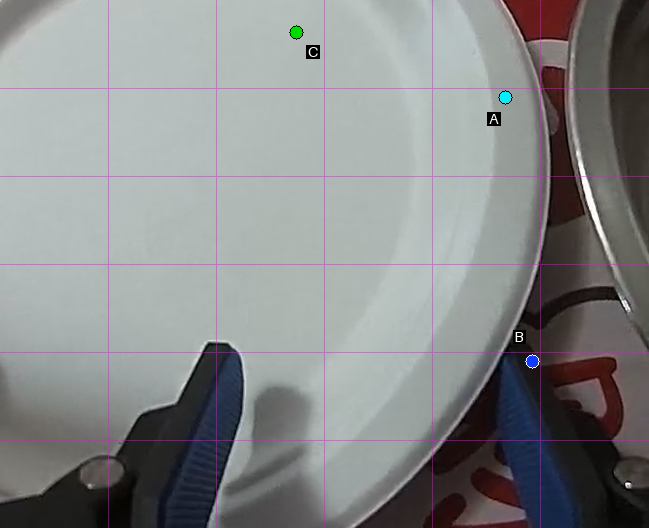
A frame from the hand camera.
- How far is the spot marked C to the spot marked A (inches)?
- 3 inches
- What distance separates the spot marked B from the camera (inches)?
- 4 inches
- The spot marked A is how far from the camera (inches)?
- 5 inches
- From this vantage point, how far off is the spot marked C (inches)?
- 7 inches
